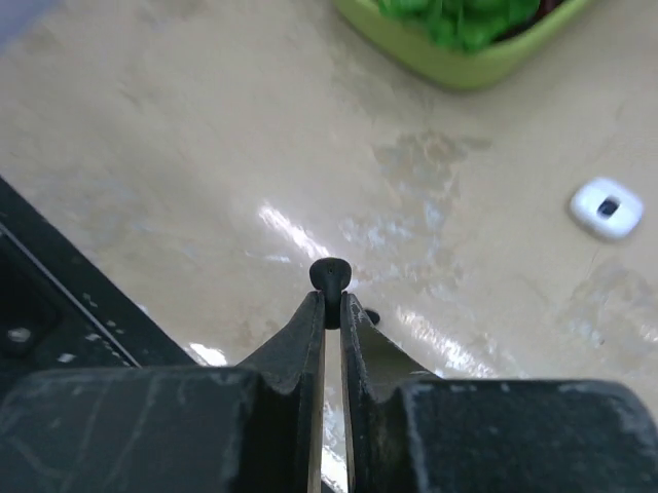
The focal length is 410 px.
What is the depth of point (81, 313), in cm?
38.6
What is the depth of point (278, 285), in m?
0.374
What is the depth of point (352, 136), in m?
0.417
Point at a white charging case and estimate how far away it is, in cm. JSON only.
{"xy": [607, 207], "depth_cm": 34.0}
